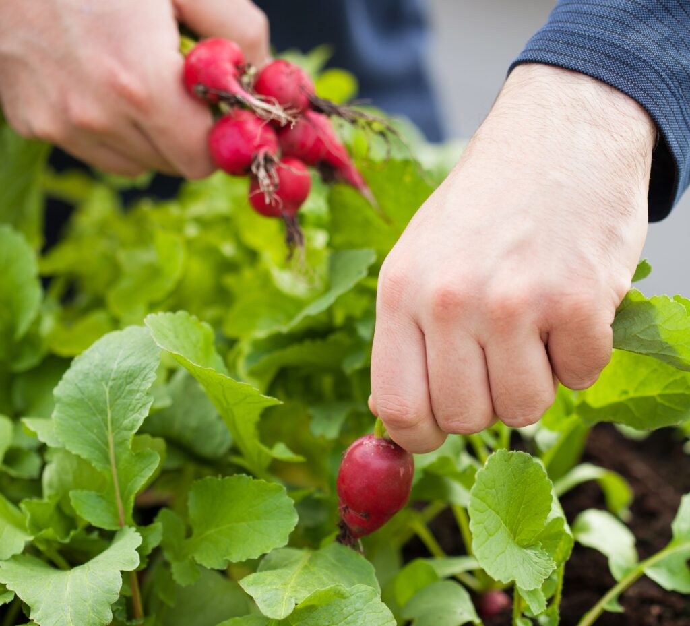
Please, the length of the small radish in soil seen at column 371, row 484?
4.1 cm
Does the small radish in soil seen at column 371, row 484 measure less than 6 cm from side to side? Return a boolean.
true
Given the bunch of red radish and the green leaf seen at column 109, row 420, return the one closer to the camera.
the green leaf
